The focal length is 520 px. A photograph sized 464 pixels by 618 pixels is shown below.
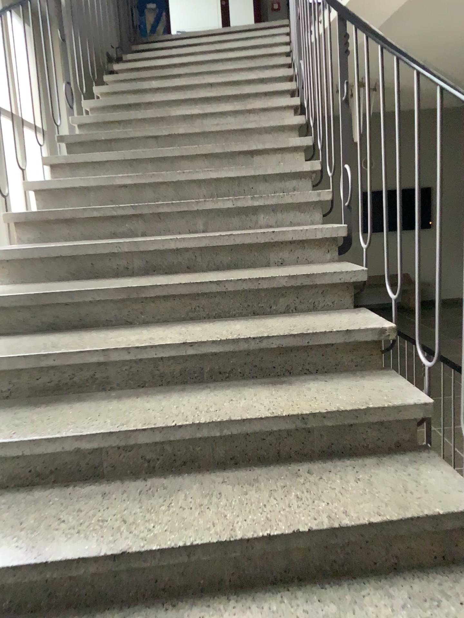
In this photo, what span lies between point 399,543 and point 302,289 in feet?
3.29

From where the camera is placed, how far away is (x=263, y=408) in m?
1.50

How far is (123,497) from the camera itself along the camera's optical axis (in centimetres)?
135

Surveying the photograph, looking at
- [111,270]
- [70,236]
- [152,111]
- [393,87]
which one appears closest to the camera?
[393,87]

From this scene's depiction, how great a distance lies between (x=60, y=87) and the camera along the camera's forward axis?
4340 mm

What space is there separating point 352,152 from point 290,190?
564mm

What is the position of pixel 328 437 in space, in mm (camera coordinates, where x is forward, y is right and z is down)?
(1497, 284, 392)

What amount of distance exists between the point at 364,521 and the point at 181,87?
12.4ft

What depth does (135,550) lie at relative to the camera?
1.14 metres

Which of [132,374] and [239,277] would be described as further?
[239,277]

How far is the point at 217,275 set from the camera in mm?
2008

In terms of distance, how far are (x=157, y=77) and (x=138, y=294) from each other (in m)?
3.05

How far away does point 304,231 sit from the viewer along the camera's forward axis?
7.51 feet

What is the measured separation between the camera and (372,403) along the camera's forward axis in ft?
4.86

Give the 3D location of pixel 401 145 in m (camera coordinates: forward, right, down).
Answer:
(1.65, 0.55, -0.51)

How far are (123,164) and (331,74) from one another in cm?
130

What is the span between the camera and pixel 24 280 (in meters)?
2.25

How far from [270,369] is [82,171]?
1.85 meters

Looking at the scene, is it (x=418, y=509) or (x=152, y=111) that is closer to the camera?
(x=418, y=509)

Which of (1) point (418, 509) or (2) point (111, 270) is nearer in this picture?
(1) point (418, 509)

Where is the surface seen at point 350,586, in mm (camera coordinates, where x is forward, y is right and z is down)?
(1207, 280, 667)

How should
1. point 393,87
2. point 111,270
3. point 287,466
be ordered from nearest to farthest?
1. point 287,466
2. point 393,87
3. point 111,270

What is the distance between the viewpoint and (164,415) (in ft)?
4.94
